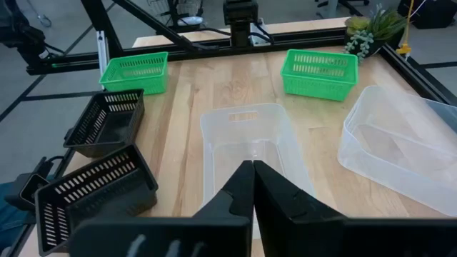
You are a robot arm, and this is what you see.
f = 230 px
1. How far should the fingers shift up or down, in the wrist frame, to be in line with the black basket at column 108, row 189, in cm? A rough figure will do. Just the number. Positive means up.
-17
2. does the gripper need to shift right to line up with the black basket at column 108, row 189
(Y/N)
N.
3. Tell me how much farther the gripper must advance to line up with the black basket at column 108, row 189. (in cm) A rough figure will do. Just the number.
23
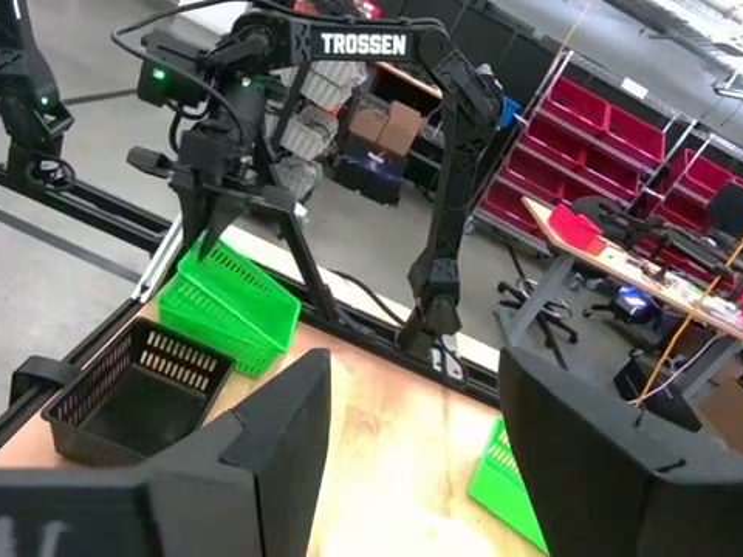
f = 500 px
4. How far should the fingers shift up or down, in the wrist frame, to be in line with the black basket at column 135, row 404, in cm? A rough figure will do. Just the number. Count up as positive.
-22
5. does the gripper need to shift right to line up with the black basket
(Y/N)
N.
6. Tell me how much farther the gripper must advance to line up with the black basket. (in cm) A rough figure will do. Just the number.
31
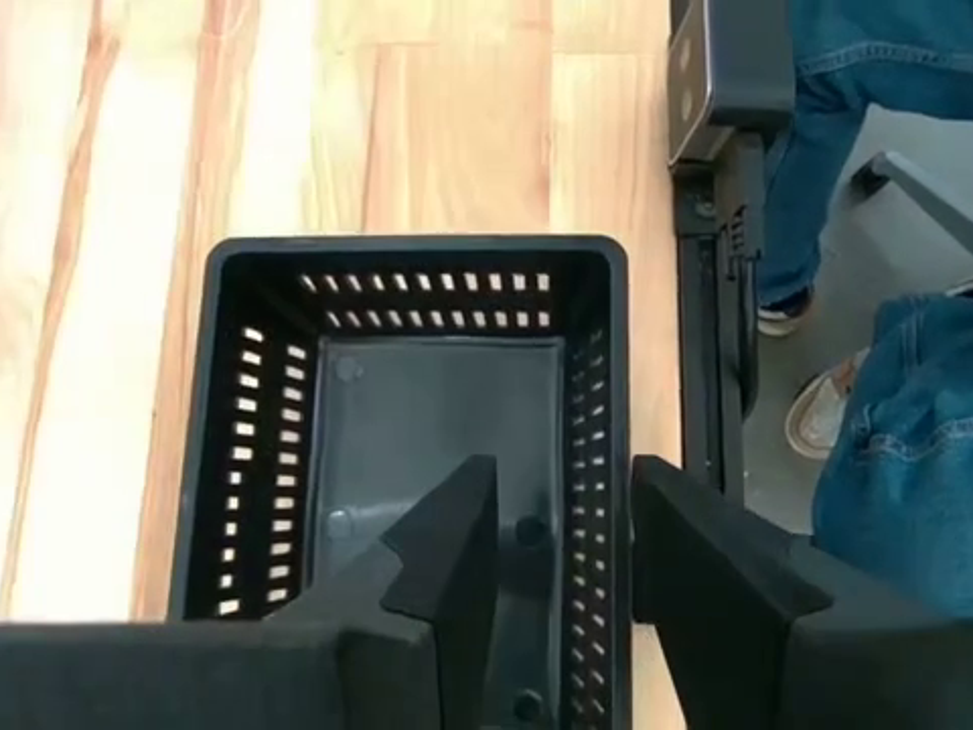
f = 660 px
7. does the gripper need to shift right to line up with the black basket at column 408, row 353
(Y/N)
N.
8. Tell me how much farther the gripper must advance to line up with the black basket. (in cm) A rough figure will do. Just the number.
12
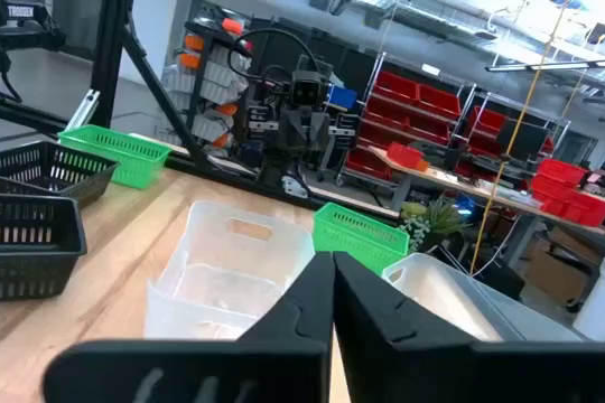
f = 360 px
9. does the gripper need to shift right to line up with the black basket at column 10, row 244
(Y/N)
N.
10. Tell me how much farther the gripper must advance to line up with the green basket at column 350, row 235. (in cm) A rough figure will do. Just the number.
39
